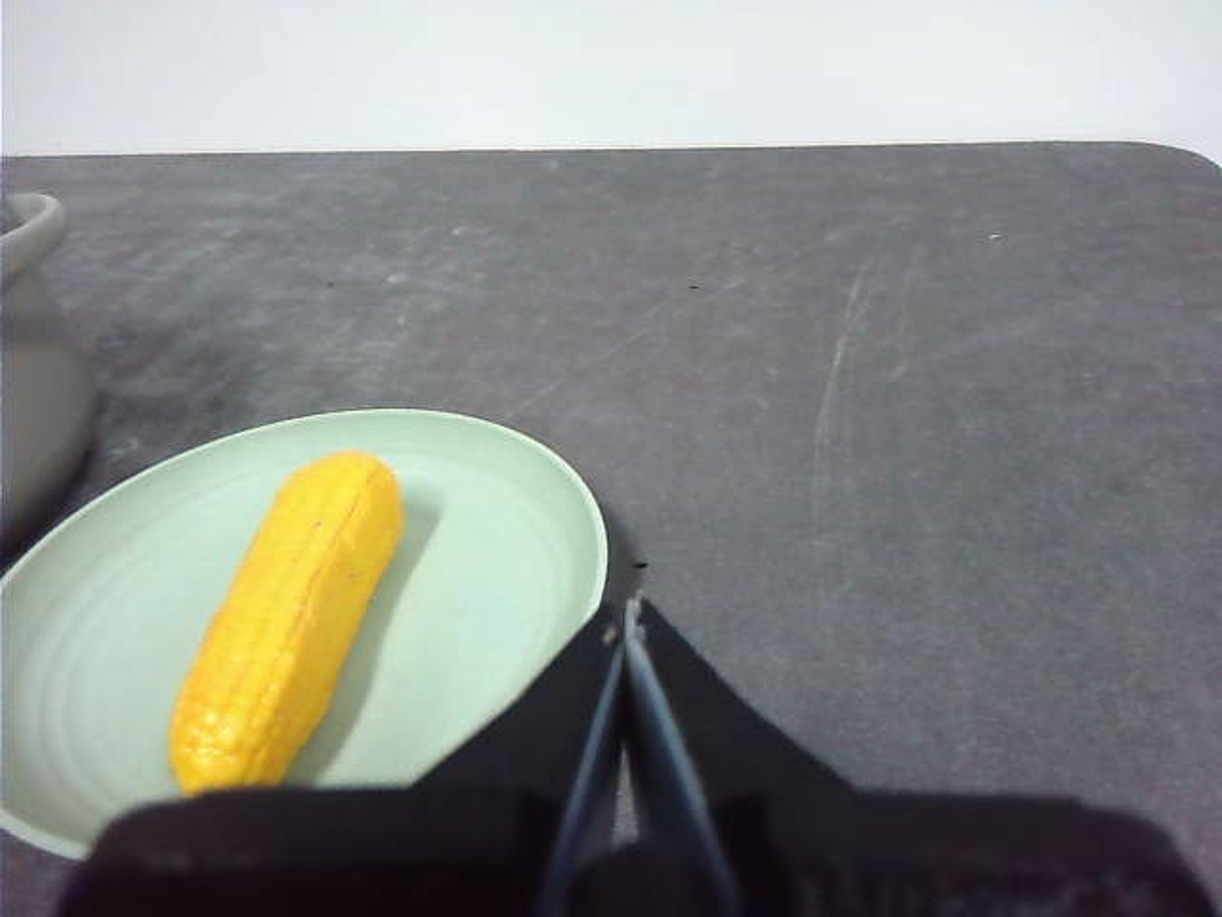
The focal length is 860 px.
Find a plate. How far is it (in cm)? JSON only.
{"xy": [493, 577], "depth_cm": 30.7}
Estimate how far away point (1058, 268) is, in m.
0.503
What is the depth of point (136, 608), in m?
0.300
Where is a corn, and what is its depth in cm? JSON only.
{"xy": [260, 682], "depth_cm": 22.9}
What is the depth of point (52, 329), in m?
0.325
